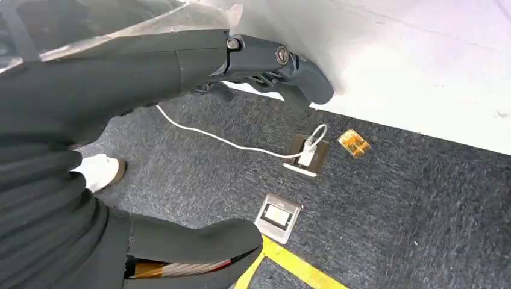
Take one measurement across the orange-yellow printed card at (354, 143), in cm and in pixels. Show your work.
Physical span ≈ 6.8 cm
Edges: (344, 133), (364, 153)
Apparent span = √((364 - 344)² + (153 - 133)²) = 28 px
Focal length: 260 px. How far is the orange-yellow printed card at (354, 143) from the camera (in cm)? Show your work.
Depth = focal length · physical span / apparent span = 260 · 6.8 / 28 = 63.1 cm
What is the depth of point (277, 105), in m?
0.761
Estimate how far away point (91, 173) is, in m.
0.921
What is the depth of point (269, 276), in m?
0.576
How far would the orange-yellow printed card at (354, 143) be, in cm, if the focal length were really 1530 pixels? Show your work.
Depth = focal length · physical span / apparent span = 1530 · 6.8 / 28 = 371.6 cm
